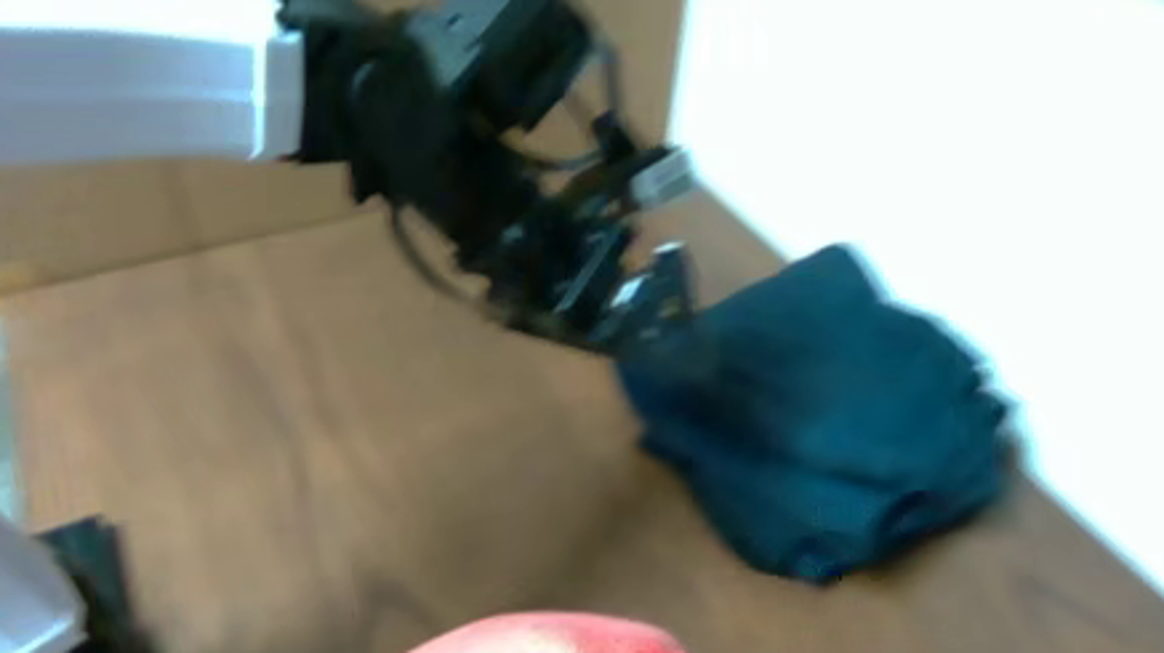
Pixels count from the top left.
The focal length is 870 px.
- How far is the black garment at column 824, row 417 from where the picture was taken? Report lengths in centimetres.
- Estimated at 67.0 centimetres.
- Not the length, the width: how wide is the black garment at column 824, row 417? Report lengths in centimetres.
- Around 24.3 centimetres across.
